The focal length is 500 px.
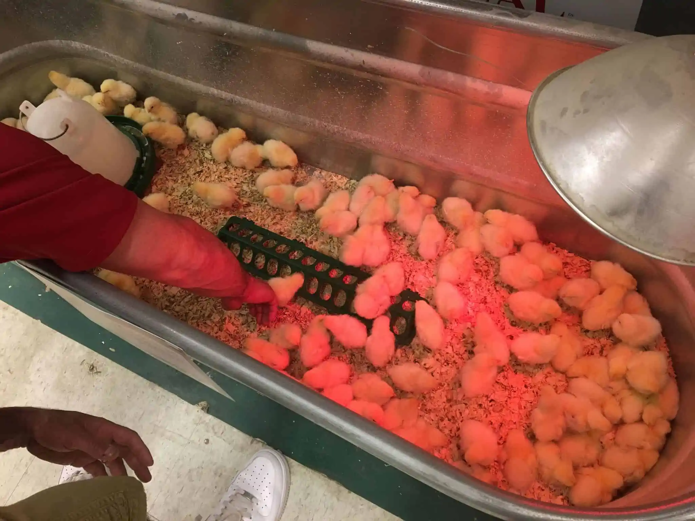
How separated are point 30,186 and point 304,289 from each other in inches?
31.2

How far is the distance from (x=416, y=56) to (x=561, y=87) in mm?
1006

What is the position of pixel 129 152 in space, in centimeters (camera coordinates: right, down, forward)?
(-73, -36, 167)

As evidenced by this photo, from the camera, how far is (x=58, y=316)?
1.70 meters

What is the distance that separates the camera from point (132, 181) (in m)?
1.71

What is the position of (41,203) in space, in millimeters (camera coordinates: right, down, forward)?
(-524, -97, 856)

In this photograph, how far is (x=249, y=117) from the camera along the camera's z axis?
1.74 metres

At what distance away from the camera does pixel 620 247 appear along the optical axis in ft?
4.66

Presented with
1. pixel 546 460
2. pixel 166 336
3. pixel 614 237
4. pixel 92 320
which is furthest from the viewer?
pixel 92 320

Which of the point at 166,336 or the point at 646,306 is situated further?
the point at 646,306

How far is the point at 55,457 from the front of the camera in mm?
1126

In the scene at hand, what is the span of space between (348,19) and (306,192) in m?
0.51

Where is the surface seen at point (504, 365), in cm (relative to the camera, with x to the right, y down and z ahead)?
(43, 29, 137)

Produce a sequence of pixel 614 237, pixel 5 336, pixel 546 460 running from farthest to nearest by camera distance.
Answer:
pixel 5 336
pixel 546 460
pixel 614 237

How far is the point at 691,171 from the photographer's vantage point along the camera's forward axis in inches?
17.6

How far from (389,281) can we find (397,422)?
15.3 inches

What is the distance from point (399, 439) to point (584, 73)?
0.68m

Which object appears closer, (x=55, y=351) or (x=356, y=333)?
(x=356, y=333)

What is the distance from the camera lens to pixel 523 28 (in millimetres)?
1162

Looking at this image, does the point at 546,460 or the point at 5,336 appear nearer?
the point at 546,460

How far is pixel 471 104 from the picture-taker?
146 centimetres

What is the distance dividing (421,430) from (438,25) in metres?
1.04

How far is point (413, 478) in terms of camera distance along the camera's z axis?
1.09 meters
